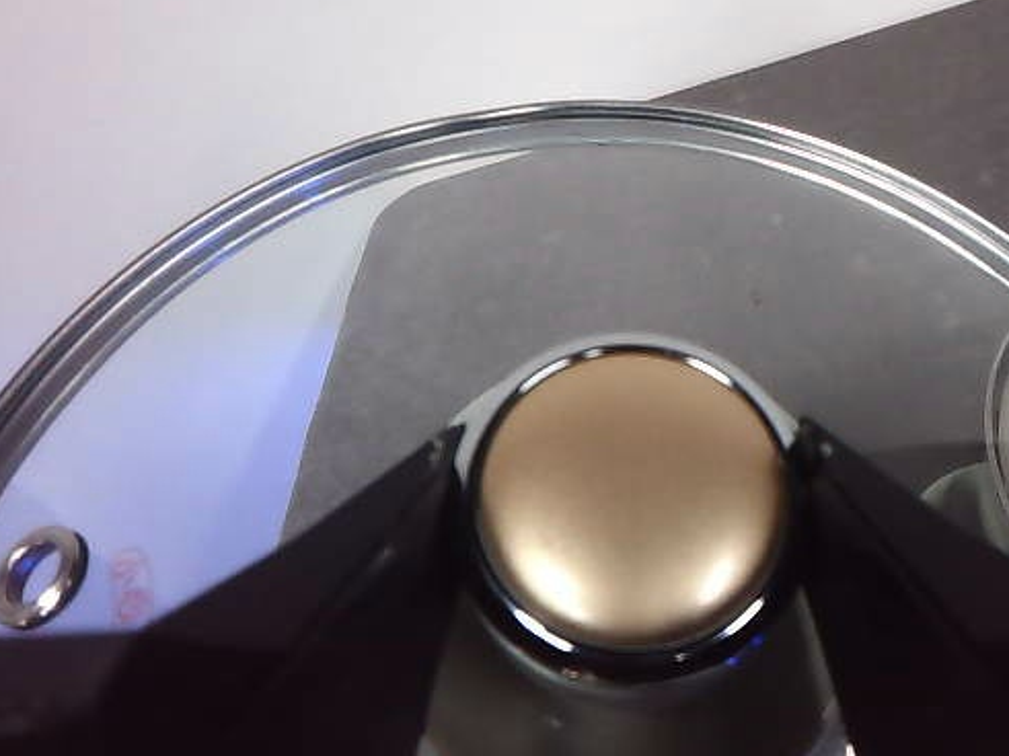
How wide is the round knob, for grasping purposes? A rough figure will do.
Answer:
Around 4 cm, I'd say.
